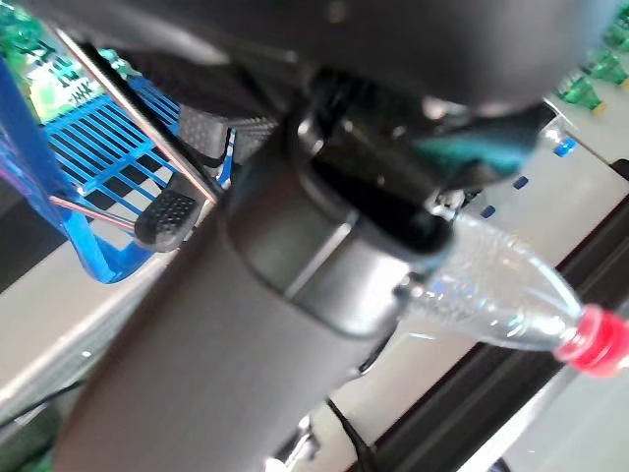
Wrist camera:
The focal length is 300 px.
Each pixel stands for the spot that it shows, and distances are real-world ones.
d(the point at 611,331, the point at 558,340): 2.5 centimetres
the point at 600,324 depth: 13.7 centimetres
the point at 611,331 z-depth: 13.5 centimetres
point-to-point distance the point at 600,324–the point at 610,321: 0.6 centimetres
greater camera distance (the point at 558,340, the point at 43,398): The point at 43,398
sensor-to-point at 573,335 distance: 13.7 centimetres
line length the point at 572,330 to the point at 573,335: 0.3 centimetres
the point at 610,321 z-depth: 13.7 centimetres
